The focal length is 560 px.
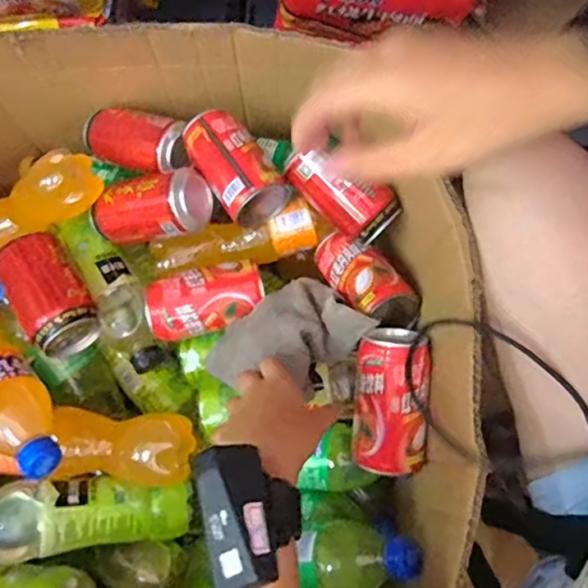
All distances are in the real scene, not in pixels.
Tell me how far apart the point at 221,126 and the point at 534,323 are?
1.124 feet

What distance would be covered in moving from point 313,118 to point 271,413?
21.1 centimetres

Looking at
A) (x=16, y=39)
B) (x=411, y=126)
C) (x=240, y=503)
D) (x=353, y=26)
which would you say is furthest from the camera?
(x=353, y=26)

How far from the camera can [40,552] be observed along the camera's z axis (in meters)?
0.522

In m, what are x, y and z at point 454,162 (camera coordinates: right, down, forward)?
(0.075, -0.062, 0.255)

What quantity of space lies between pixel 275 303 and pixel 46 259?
0.221m

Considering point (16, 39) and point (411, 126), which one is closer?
point (411, 126)

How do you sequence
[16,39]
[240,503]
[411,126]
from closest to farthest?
[411,126] < [240,503] < [16,39]

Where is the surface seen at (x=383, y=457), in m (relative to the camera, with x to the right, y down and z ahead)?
(0.077, 0.138, 0.498)

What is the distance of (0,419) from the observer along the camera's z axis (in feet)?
1.637

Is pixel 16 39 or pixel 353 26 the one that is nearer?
pixel 16 39

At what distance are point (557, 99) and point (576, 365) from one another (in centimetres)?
24.3

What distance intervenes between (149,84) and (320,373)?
1.161 ft

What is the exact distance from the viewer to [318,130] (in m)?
0.276

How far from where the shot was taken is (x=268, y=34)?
1.633 ft

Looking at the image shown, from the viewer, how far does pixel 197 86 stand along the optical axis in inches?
23.76

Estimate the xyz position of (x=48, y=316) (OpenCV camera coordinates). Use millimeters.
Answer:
(-219, 18, 524)

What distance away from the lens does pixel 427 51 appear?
0.856 feet

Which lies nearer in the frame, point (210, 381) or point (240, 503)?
point (240, 503)

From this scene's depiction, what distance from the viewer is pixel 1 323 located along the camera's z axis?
588 mm

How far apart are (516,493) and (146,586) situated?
35.9 cm

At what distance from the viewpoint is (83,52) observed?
533 mm

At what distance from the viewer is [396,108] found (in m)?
0.257
